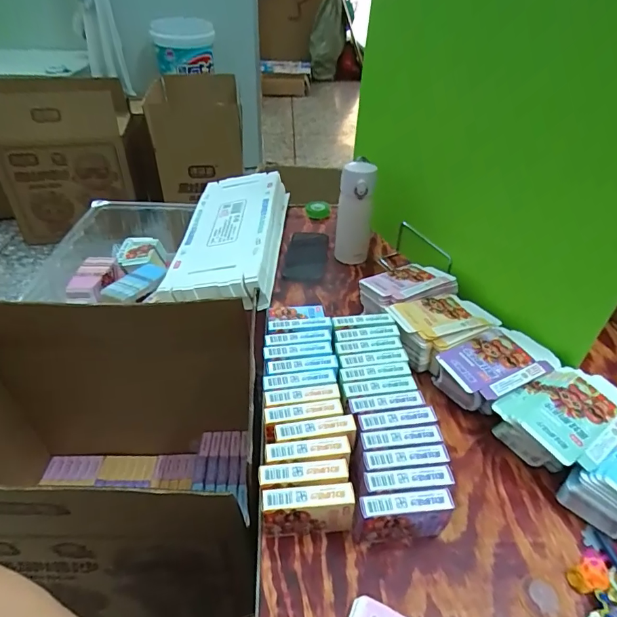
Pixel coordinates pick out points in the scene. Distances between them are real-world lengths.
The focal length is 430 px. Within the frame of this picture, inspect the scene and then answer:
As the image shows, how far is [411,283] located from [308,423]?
319mm

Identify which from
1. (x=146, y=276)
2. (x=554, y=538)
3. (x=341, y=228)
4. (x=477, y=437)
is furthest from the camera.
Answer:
(x=146, y=276)

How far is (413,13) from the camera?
682 millimetres

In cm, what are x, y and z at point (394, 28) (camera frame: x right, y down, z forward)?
(14.1, -45.7, 70.6)

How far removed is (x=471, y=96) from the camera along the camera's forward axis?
2.908ft

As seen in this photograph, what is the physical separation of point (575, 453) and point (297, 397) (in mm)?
315

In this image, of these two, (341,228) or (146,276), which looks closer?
(341,228)

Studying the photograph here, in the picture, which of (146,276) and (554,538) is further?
(146,276)

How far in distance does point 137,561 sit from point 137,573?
0.156 ft

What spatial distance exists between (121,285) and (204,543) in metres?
0.527

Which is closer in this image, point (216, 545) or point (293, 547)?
point (293, 547)

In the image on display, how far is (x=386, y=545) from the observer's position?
458mm

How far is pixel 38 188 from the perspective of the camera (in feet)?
6.179

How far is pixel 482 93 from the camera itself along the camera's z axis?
89.4 cm

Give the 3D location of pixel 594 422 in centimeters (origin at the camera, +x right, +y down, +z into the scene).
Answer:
(33.2, 13.2, 50.2)

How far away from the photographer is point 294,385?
53.6 centimetres

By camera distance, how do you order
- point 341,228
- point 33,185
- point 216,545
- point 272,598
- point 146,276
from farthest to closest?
point 33,185 > point 146,276 > point 341,228 > point 216,545 > point 272,598

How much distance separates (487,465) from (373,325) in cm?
22.9

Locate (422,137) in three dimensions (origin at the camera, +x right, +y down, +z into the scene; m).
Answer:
(0.244, -0.365, 0.924)

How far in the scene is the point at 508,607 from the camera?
1.368 feet

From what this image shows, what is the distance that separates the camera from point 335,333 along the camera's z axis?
1.985ft

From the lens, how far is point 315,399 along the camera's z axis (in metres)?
0.521

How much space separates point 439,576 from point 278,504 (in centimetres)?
18.0
